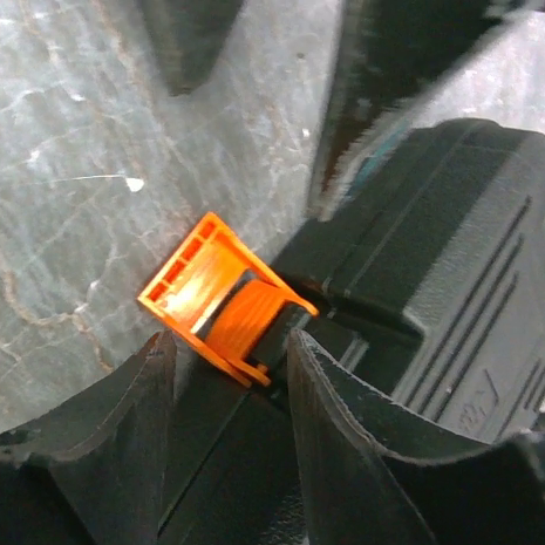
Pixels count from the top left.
The left-right offset of the orange latch with respect to the end effector is 7 mm to the left.
For the fingertips to be even with the orange latch, the arm must advance 30 mm.
